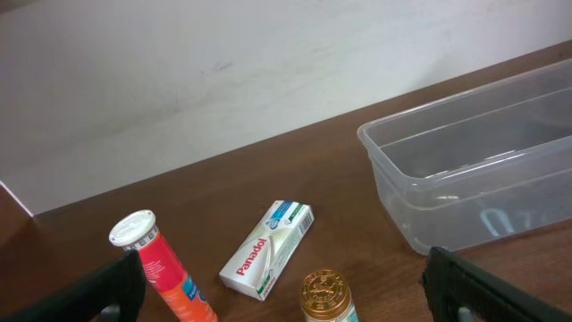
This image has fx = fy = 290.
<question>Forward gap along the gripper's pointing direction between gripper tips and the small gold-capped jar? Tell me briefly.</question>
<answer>7.0 centimetres or so.</answer>
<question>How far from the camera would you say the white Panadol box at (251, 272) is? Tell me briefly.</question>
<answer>Roughly 28.7 centimetres.</answer>
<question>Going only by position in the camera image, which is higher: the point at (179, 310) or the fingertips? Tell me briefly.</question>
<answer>In the camera image, the fingertips appear higher than the point at (179, 310).</answer>
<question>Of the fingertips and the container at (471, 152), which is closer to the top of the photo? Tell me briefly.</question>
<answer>The container at (471, 152) is closer to the top edge than the fingertips.</answer>
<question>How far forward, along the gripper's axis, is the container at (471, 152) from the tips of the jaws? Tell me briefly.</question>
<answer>The container at (471, 152): 25.4 centimetres.</answer>
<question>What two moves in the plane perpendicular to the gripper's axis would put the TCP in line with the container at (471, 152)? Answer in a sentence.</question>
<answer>It's 22.8 centimetres right and 7.5 centimetres down in the gripper's frame.</answer>
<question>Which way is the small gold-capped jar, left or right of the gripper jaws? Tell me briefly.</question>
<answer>Right, as far as I can tell.</answer>
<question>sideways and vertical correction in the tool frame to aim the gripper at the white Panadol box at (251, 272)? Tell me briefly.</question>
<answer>Move the gripper 3.5 centimetres left and 15.3 centimetres down.</answer>
